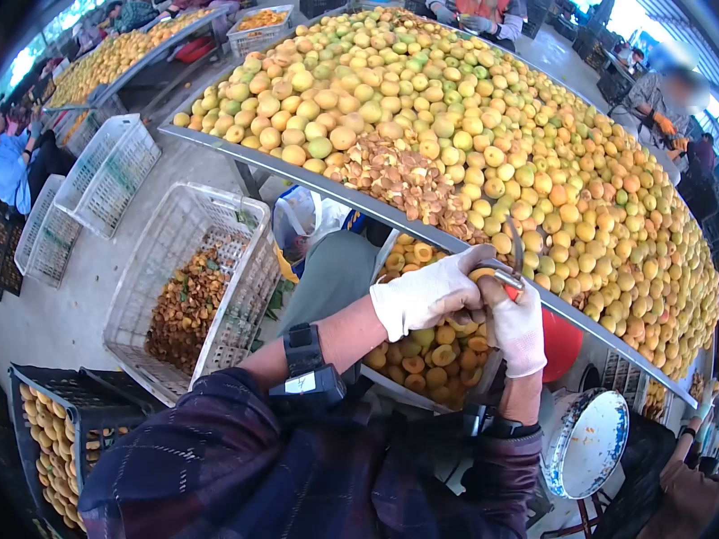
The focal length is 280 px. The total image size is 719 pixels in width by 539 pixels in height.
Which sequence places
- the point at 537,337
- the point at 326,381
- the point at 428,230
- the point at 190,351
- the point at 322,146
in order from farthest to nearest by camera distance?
the point at 190,351 > the point at 322,146 > the point at 428,230 > the point at 537,337 > the point at 326,381

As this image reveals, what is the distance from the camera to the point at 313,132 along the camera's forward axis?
46.9 cm

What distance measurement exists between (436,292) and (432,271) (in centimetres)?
2.4

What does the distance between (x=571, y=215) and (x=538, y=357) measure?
1.291 ft

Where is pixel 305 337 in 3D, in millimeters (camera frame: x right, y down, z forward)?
(-53, 66, 263)

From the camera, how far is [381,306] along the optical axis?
267 millimetres

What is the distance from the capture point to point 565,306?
404mm

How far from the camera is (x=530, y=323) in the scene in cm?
25.5

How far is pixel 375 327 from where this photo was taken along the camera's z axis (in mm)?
271

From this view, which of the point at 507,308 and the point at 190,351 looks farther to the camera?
the point at 190,351

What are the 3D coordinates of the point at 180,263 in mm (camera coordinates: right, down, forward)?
(-601, -22, 786)

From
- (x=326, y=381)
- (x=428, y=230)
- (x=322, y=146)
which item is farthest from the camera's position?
(x=322, y=146)

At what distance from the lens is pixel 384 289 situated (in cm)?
26.9

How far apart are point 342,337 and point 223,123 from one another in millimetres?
515

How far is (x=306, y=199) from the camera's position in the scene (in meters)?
0.809

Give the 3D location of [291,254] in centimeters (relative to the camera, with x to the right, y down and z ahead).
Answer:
(-19.9, -4.4, 79.7)

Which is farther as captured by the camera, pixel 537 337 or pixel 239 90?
pixel 239 90

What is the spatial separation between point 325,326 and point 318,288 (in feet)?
0.427

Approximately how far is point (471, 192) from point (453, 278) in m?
0.293

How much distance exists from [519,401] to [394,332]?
17.1cm

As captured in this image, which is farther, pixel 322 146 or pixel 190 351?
pixel 190 351

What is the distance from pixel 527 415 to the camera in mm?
235

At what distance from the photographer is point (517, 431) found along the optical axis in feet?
0.763
